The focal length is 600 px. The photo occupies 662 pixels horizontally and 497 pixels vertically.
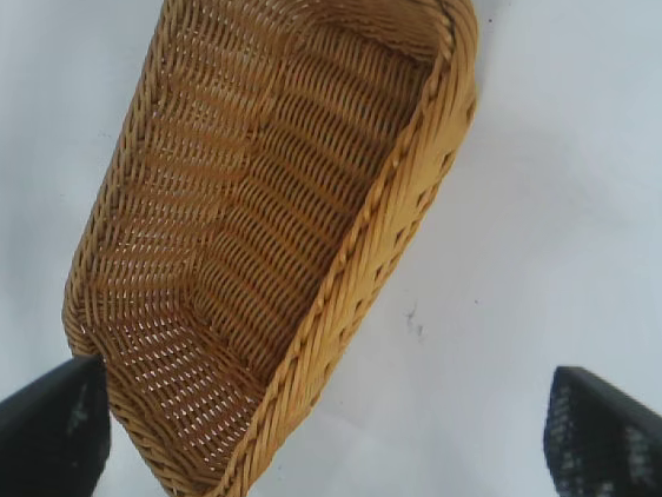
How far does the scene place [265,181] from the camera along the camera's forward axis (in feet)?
1.253

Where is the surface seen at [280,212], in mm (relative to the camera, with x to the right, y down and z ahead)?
(-31, -22, 373)

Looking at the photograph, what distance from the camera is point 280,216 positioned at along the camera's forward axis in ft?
1.225

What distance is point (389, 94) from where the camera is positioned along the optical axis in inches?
12.94

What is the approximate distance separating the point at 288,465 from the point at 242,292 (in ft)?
0.367

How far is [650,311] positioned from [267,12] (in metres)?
0.255

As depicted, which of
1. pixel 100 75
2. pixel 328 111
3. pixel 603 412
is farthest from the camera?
pixel 100 75

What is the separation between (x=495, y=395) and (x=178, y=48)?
9.93 inches

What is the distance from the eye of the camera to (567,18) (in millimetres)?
281

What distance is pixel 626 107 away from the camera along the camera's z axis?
0.873 ft

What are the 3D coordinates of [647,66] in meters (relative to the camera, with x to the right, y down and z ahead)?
(0.136, -0.078, 0.262)

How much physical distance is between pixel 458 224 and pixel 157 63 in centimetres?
18.9

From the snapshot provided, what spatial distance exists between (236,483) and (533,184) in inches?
7.83

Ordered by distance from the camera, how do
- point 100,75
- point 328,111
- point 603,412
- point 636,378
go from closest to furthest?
point 603,412 → point 636,378 → point 328,111 → point 100,75

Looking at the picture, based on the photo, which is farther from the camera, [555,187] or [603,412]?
[555,187]

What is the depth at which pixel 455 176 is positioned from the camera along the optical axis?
31.0cm

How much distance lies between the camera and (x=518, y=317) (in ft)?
0.951

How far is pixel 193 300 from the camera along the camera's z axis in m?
0.419

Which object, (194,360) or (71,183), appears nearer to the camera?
(194,360)

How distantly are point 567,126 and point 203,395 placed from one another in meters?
0.250

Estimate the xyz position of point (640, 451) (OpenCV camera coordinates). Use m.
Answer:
(0.046, 0.030, 0.091)

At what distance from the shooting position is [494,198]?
0.298 m
